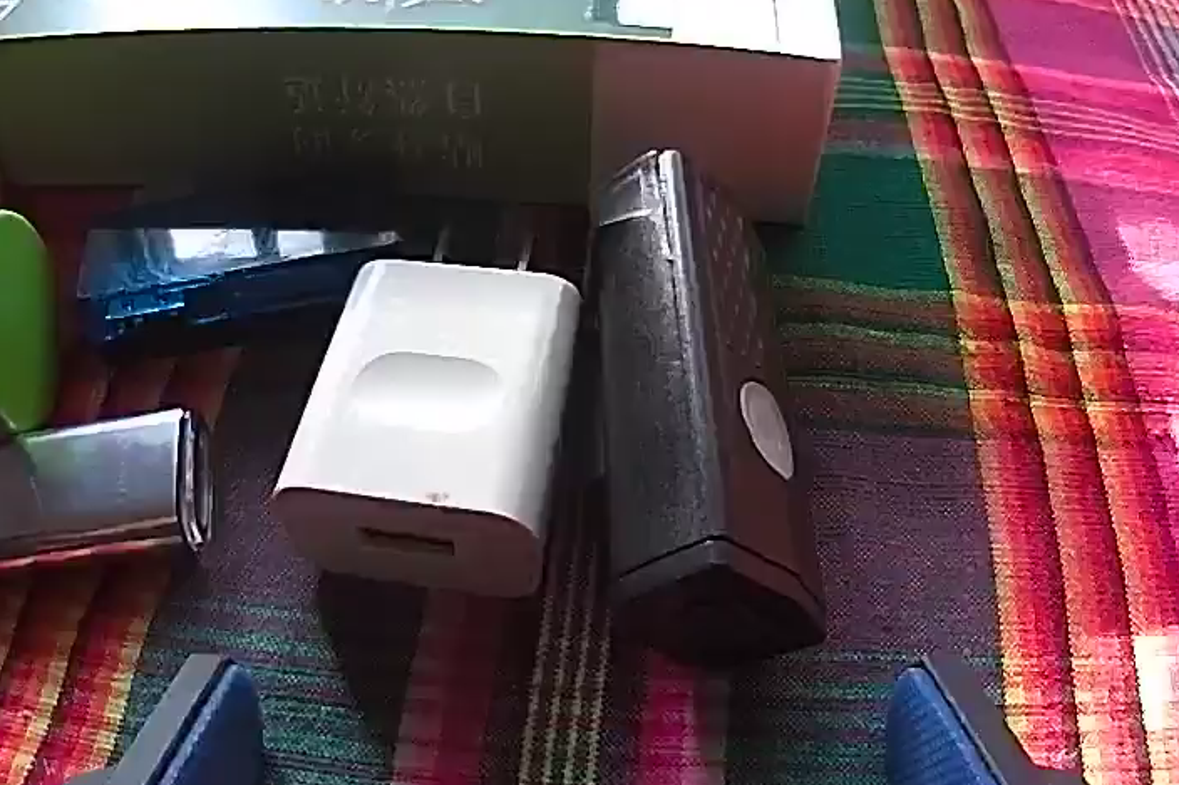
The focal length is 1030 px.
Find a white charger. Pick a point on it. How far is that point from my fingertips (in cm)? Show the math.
Where the fingertips would meet: pixel (574, 690), depth ≈ 12.9 cm
White charger: pixel (419, 466), depth ≈ 12.0 cm
Forward = object depth - fingertip depth = 12.0 - 12.9 = -0.9 cm
Right of the fingertips ≈ -1.8 cm
Down from the fingertips ≈ -3.0 cm
Straight-line distance = √(forward² + right² + down²) = √((-0.9)² + (-1.8)² + (-3.0)²) = 3.6 cm
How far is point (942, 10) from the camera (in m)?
0.219
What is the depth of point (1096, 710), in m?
0.118
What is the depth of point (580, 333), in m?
0.146
